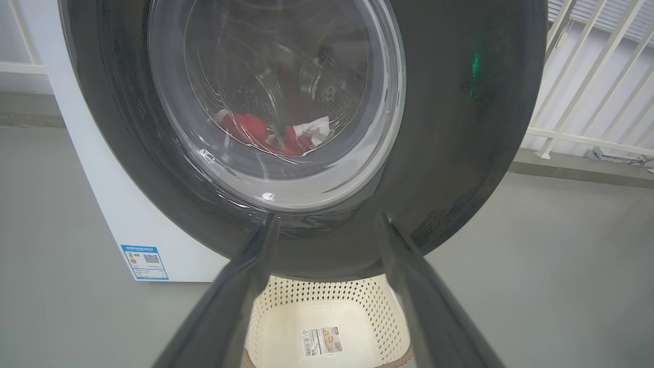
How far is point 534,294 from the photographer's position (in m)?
0.65

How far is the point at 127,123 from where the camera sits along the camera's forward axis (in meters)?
0.30

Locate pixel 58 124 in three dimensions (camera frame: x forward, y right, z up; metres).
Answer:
(0.968, -1.099, 0.218)

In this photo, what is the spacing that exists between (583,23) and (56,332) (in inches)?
76.25

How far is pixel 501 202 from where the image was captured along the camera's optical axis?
1.00 metres

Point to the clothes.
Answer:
(245, 128)

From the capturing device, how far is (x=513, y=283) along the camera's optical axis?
67.4 centimetres

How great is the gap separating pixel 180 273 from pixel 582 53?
1.73 metres

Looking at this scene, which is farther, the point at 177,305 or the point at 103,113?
the point at 177,305

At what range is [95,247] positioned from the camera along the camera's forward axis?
61.3cm

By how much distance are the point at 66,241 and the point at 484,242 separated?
1.21 meters

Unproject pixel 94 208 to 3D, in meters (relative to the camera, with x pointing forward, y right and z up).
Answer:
(0.708, -0.681, -0.092)

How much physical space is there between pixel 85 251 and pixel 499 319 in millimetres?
1033

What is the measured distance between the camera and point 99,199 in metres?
0.40

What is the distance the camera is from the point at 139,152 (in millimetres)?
316

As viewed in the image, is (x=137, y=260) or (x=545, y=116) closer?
(x=137, y=260)

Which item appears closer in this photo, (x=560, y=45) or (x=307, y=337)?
(x=307, y=337)

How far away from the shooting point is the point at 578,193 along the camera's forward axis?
1.11 m
